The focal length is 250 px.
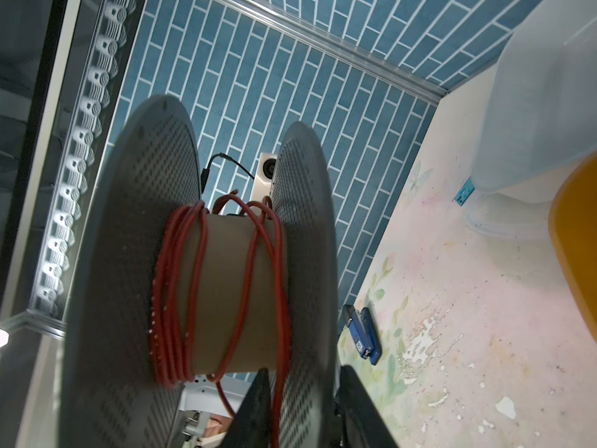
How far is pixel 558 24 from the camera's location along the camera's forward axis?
12.68 inches

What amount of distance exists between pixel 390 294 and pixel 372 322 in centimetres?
8.1

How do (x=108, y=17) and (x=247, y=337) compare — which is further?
(x=108, y=17)

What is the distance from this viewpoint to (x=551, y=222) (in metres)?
0.201

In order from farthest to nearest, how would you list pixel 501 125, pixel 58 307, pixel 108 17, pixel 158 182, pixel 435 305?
pixel 58 307
pixel 108 17
pixel 435 305
pixel 501 125
pixel 158 182

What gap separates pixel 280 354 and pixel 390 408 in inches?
16.62

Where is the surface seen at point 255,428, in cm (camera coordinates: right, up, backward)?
(-1.1, -5.0, -6.4)

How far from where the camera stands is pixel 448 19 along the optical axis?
494mm

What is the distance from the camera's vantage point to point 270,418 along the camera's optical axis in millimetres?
82

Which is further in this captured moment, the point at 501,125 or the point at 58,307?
the point at 58,307

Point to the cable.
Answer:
[170, 290]

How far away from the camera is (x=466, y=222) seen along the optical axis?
39.8cm

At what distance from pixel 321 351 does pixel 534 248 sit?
0.325 metres

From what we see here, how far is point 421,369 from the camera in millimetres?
371

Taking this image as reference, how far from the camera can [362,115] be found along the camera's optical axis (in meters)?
0.735

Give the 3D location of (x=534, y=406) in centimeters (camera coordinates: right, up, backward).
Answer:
(21.3, -15.4, -21.8)

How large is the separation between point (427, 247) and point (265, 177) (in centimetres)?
34.7

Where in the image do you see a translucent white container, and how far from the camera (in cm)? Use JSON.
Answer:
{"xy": [558, 97], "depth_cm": 31.9}

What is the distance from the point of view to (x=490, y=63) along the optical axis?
54.6 centimetres
